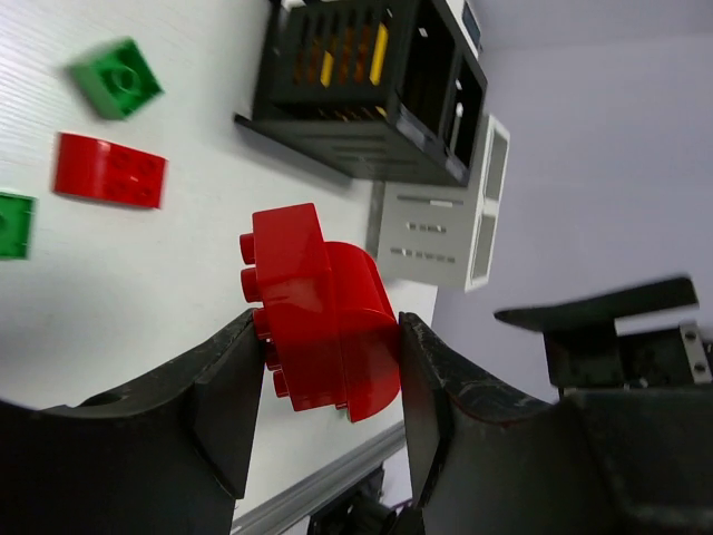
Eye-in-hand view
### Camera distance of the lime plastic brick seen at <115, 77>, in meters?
0.230 meters

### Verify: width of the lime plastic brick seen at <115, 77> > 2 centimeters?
yes

